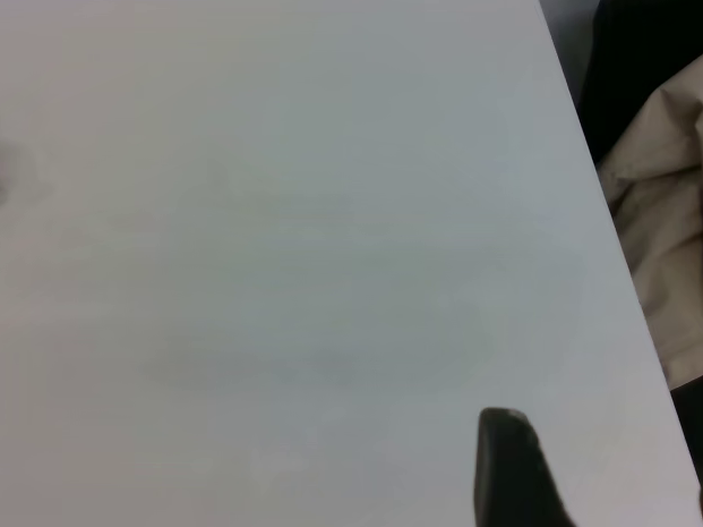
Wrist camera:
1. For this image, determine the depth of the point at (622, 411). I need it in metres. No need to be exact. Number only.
0.49
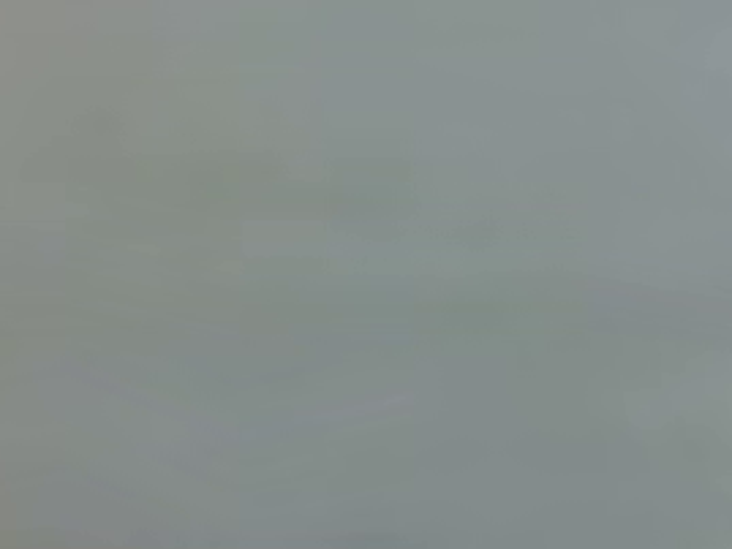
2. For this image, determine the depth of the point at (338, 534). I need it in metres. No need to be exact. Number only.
0.50
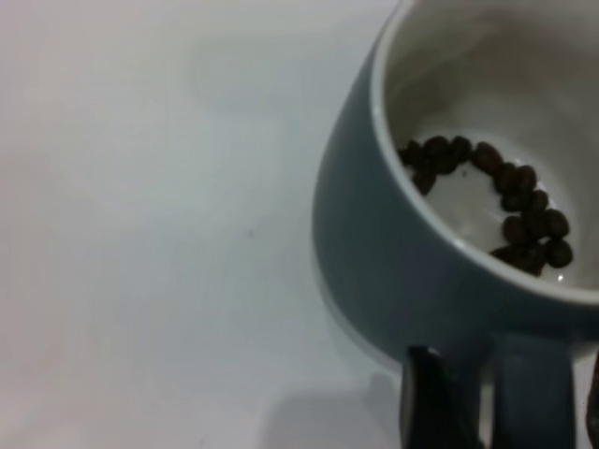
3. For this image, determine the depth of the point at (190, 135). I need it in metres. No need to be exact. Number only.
0.21
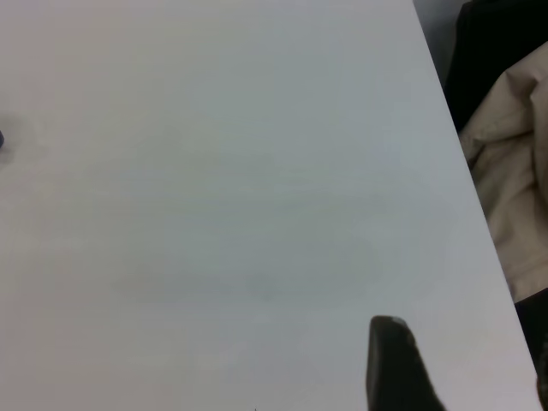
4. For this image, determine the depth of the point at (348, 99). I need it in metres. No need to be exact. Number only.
0.54
